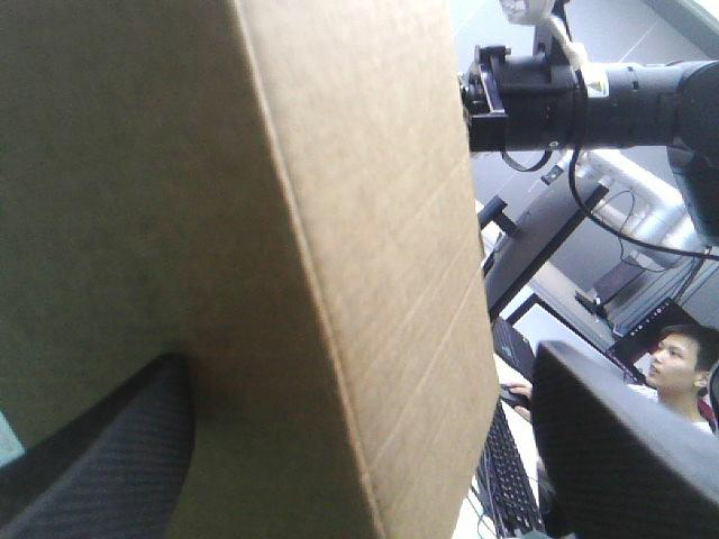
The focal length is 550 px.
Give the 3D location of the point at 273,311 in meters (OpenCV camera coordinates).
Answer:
(-0.016, 0.013, 0.107)

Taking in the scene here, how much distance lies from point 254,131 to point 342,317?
4.0cm

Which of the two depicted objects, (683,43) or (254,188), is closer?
(254,188)

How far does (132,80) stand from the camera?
9.8cm

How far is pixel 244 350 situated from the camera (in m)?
0.114

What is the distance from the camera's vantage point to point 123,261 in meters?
0.115

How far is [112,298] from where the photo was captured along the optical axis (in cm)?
12.0

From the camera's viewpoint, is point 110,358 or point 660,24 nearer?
point 110,358

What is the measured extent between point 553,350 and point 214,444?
7.7 centimetres

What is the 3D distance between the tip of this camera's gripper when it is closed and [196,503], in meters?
0.056

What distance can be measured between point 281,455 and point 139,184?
6.5 centimetres

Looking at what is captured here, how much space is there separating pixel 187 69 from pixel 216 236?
0.030 meters

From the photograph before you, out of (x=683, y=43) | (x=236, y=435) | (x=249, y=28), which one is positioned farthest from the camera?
(x=683, y=43)

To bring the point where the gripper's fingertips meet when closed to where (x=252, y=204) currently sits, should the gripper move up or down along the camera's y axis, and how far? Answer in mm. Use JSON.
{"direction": "up", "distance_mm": 38}

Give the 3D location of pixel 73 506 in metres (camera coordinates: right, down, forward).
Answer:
(-0.037, 0.035, 0.073)

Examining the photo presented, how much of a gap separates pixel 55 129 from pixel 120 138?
0.015 m

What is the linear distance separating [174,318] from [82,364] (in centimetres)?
3.4

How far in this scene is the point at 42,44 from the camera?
0.333 feet

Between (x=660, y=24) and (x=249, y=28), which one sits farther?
(x=660, y=24)

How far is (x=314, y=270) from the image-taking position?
0.102m

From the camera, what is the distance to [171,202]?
105 millimetres

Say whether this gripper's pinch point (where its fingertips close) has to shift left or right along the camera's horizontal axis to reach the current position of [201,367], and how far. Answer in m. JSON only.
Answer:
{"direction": "left", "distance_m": 0.034}

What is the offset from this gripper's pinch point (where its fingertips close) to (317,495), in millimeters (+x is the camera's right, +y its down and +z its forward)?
(-10, 25, 4)

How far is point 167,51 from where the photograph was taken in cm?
9.3

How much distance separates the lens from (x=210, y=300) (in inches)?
4.37

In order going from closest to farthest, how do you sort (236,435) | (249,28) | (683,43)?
(249,28) < (236,435) < (683,43)

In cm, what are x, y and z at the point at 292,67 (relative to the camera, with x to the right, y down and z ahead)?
(-1.1, -3.1, 9.8)
